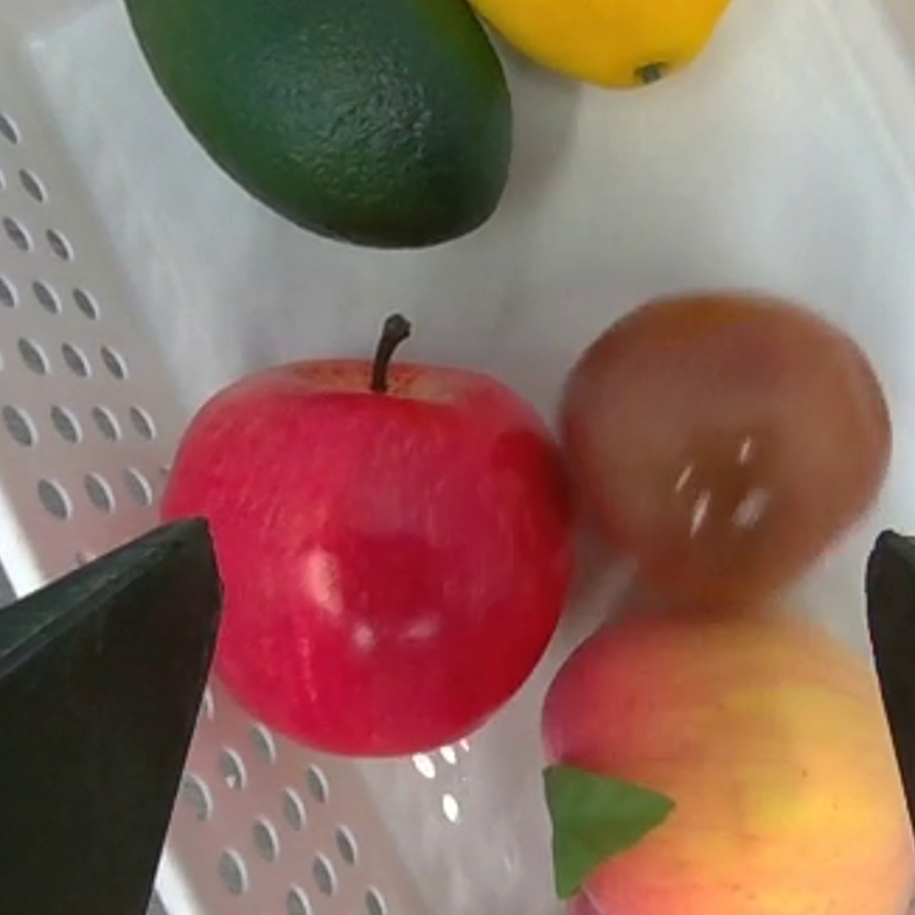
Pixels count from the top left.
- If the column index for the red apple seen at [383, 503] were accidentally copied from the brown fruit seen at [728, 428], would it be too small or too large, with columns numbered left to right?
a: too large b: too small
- a
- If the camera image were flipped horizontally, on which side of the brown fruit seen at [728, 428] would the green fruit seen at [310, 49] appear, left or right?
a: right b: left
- a
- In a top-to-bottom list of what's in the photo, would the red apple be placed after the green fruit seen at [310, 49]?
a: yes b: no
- a
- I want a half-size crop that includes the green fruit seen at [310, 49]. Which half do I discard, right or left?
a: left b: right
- b
